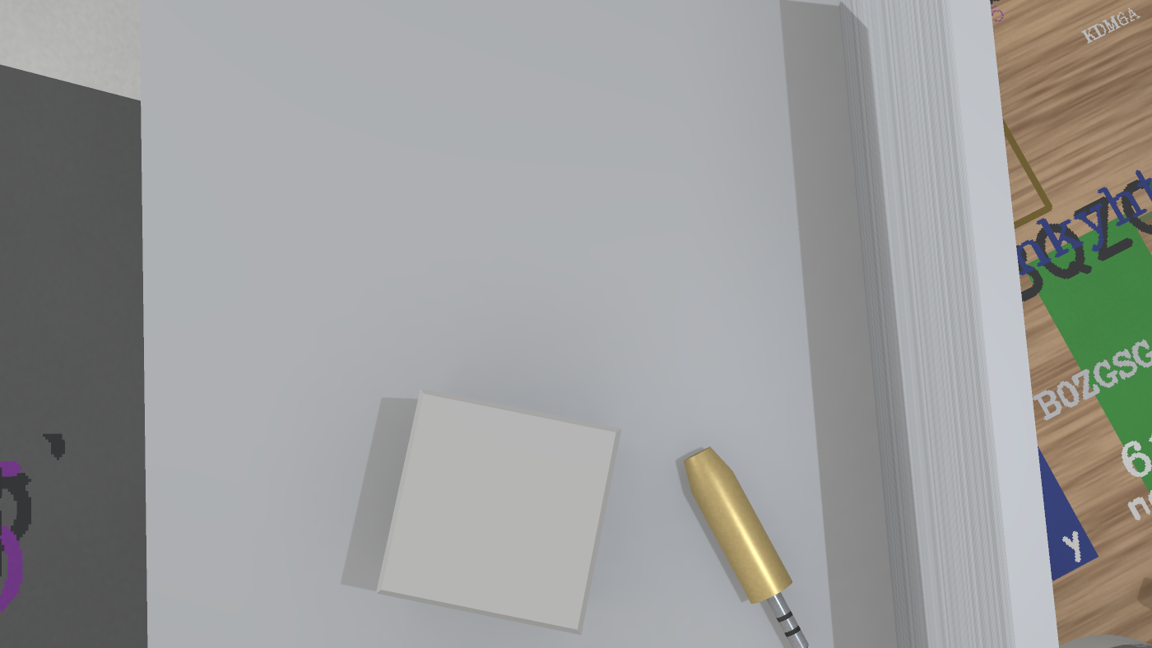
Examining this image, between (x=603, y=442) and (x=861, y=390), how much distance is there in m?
0.073

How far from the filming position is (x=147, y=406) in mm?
265

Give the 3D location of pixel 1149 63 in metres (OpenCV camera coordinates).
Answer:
(0.137, -0.062, 0.280)

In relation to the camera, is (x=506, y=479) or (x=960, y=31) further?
(x=506, y=479)

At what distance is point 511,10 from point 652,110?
41 mm

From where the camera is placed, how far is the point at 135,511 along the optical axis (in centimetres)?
15.0

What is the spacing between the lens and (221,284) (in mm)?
269

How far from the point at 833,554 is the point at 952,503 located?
5.0cm

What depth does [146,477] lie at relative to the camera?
0.864 feet

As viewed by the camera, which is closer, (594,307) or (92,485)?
(92,485)

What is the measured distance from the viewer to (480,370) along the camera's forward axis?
267mm

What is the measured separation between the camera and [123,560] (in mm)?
148

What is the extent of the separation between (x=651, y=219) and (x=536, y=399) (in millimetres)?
49

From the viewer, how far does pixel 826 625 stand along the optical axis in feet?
0.856

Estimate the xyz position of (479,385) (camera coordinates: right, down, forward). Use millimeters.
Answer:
(-22, 14, 267)

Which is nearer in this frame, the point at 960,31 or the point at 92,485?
the point at 92,485

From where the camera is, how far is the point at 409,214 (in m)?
0.271

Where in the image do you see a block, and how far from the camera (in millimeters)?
(499, 511), 224 millimeters
